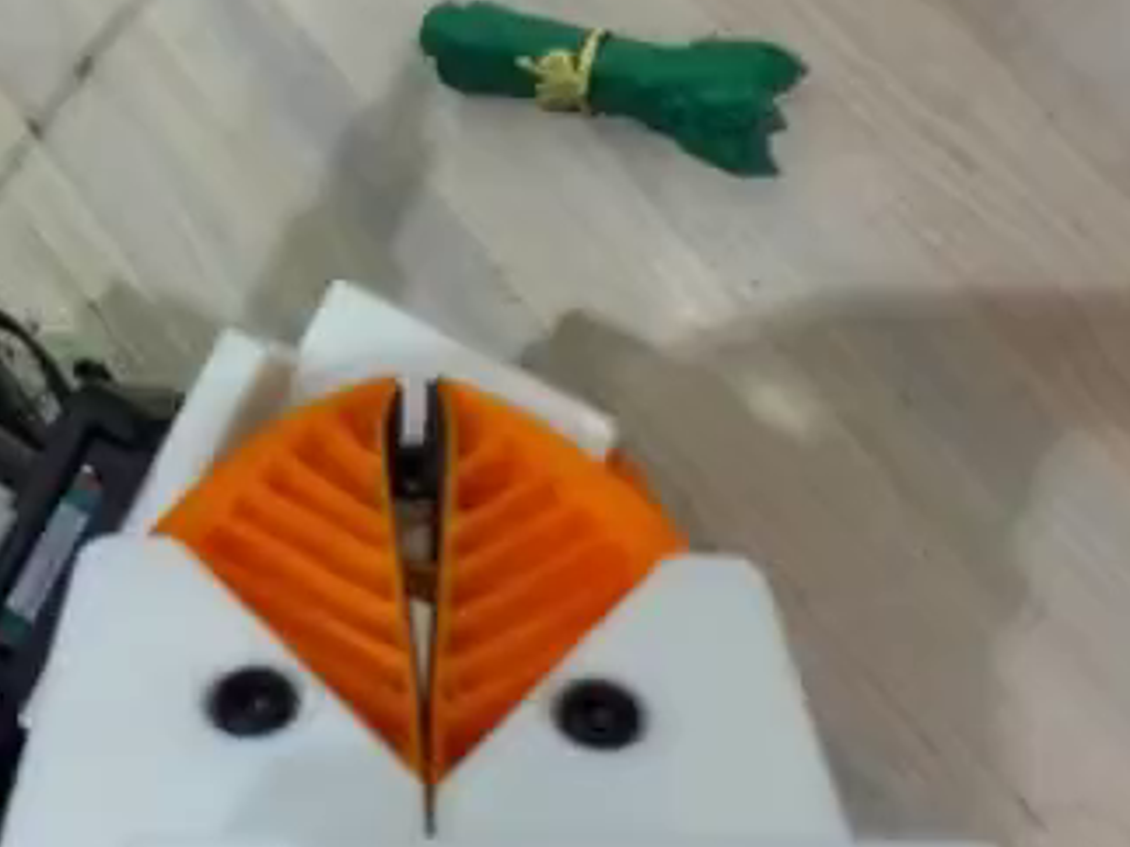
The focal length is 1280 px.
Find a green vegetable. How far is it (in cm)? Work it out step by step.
Location: (610, 71)
Edges: (426, 19), (786, 118)
Span in pixels = √((786 − 426)² + (118 − 19)²) = 373 px
Physical span ≈ 10.1 cm
Distance = focal length × physical span ÷ span in pixels = 1280 × 10.1 ÷ 373 = 34.7 cm
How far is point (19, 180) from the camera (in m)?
0.430
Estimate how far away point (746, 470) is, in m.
0.356
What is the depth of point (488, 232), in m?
0.378
